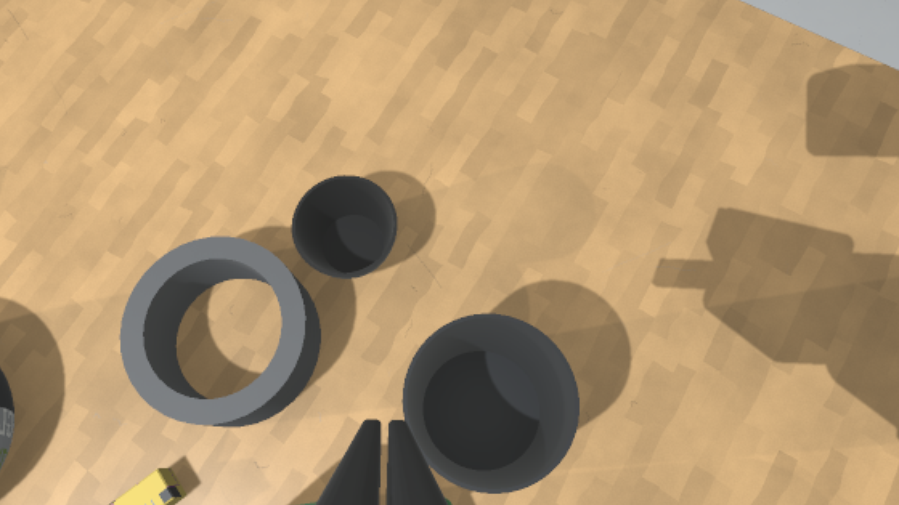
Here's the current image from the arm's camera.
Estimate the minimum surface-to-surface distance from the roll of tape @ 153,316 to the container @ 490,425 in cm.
6.0
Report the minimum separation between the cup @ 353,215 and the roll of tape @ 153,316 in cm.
1.0
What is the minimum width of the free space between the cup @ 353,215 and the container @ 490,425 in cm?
5.5
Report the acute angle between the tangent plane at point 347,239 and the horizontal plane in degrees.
0
